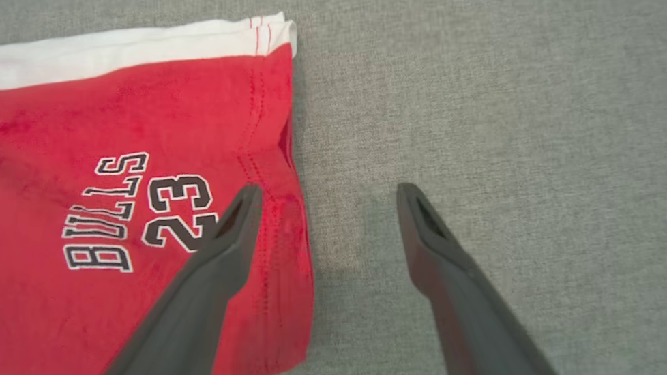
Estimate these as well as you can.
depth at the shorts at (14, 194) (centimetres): 13.2
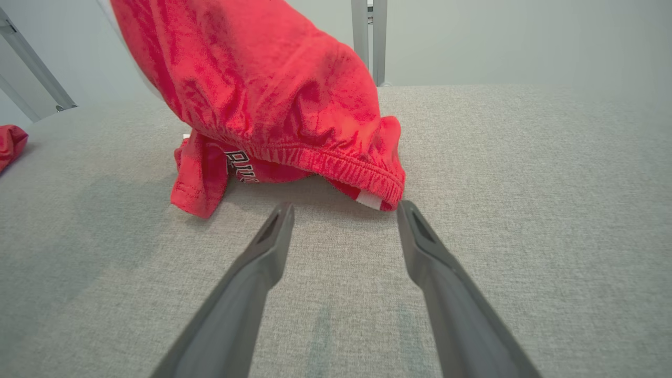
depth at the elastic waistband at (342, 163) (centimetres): 16.4
